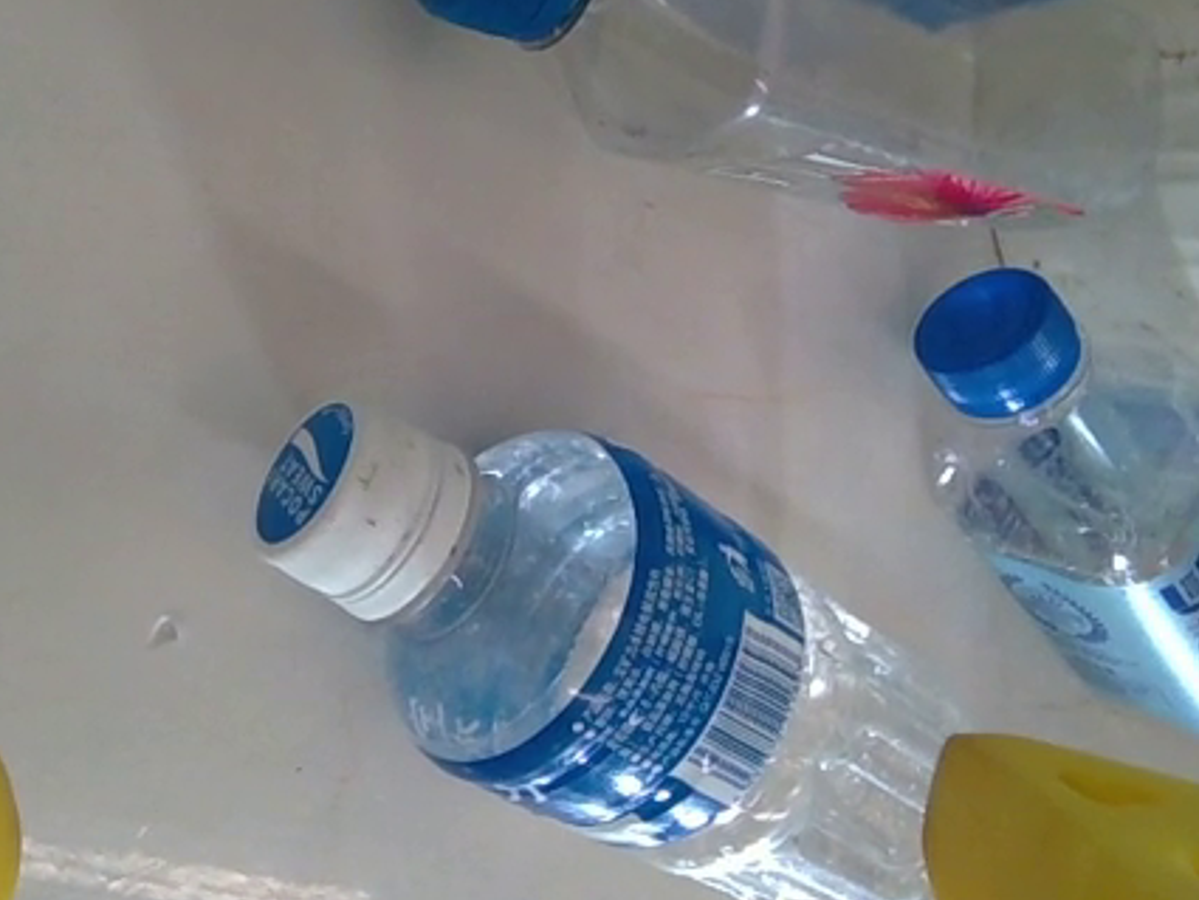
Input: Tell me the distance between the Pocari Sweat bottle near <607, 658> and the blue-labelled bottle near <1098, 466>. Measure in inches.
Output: about 6.0 inches
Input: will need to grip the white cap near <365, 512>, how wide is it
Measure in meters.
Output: about 0.033 meters
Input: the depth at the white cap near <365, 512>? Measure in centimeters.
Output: about 16.2 centimeters
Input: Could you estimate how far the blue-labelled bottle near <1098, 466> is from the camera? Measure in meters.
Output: about 0.252 meters
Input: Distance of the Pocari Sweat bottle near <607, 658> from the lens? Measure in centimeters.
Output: about 16.6 centimeters
